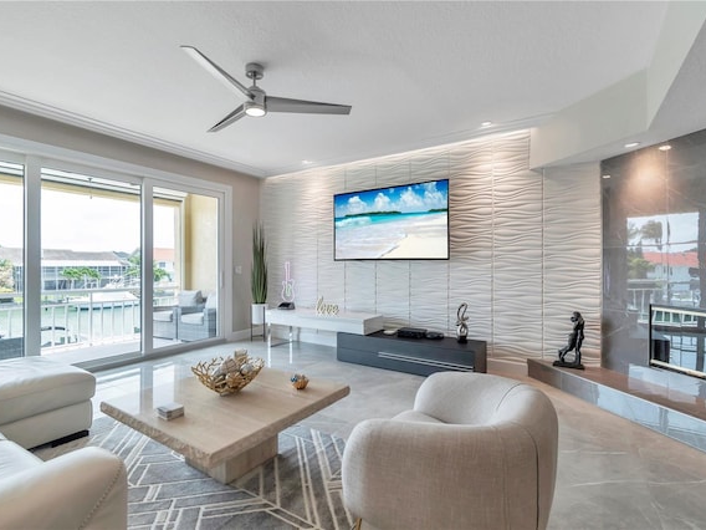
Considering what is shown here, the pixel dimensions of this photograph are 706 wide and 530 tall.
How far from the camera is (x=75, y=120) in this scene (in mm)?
3474

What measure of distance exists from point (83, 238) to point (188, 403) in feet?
9.97

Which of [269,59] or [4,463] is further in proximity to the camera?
[269,59]

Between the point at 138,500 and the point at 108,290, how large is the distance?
3.12 metres

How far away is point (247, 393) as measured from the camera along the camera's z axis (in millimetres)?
2096

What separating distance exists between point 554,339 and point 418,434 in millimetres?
3094

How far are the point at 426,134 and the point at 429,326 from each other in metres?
2.23

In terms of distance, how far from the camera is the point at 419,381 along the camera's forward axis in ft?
11.8

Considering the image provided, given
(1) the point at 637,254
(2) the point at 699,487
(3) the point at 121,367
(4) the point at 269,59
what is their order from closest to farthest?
(2) the point at 699,487 → (4) the point at 269,59 → (1) the point at 637,254 → (3) the point at 121,367

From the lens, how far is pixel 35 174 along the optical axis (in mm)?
3404

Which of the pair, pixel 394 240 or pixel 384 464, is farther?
pixel 394 240

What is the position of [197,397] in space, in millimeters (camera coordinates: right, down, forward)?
(-906, 766, 2030)

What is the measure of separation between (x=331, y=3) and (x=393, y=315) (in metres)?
3.42

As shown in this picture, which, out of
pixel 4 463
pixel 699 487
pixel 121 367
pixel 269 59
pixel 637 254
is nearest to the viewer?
pixel 4 463

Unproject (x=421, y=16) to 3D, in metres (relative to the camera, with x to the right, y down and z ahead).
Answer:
(0.40, -1.46, 2.11)

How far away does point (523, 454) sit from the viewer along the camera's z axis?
1.15m

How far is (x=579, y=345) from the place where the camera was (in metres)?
3.39

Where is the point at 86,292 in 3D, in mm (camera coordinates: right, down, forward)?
(-3059, 321, 3975)

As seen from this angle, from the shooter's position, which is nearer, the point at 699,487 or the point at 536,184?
the point at 699,487

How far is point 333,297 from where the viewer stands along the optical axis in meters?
5.11

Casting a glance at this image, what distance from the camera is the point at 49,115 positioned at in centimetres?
333

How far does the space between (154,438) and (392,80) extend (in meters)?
2.84

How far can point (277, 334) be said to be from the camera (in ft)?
18.6
